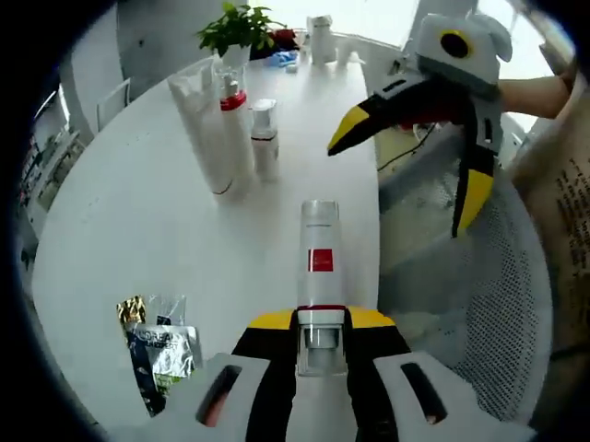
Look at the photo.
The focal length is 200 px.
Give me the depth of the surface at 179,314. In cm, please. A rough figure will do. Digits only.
17

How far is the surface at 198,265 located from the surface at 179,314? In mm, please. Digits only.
67

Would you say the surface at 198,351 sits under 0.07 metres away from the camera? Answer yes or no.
no

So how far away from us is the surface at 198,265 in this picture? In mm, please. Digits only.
203

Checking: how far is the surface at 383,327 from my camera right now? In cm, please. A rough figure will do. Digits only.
8

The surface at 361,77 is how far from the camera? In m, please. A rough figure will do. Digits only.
0.62

